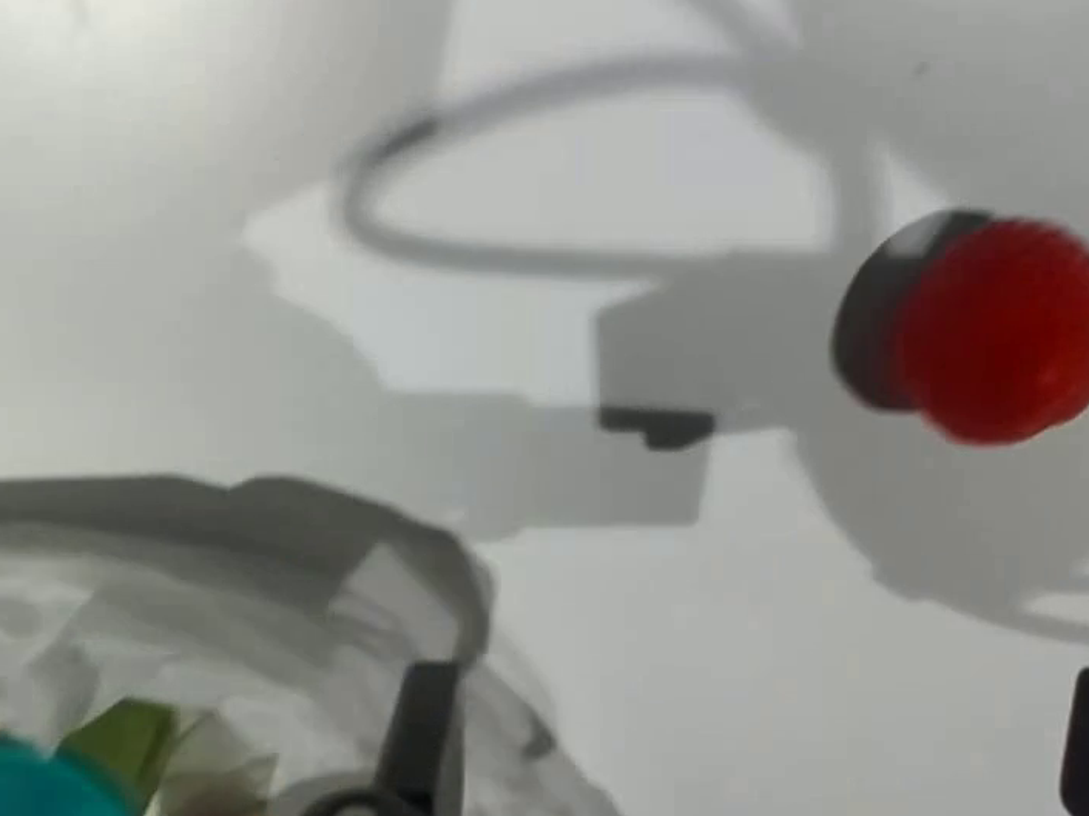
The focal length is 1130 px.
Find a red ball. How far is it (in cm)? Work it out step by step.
Pixel: (1012, 329)
Edges: (935, 259), (1085, 408)
Size in the image = sqrt((1085 - 935)**2 + (408 - 259)**2) = 211 px
True size ~ 4.4 cm
Distance = focal length * true size / size in the image = 1130 * 4.4 / 211 = 23.6 cm
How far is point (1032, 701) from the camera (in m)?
0.322
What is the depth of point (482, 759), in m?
0.295
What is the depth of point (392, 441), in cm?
27.2
